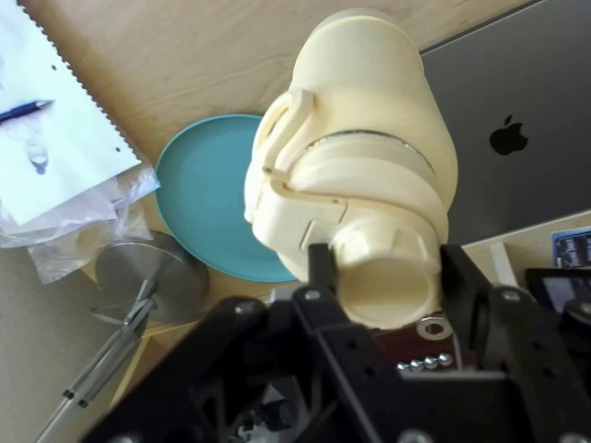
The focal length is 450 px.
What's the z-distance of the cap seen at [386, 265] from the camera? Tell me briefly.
About 0.15 m.
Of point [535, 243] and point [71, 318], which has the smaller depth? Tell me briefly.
The nearer one is point [535, 243].
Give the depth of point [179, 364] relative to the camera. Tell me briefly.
Estimated at 0.10 m.
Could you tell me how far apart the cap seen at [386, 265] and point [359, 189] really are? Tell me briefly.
Estimated: 0.03 m.
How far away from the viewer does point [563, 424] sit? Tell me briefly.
Around 0.07 m.
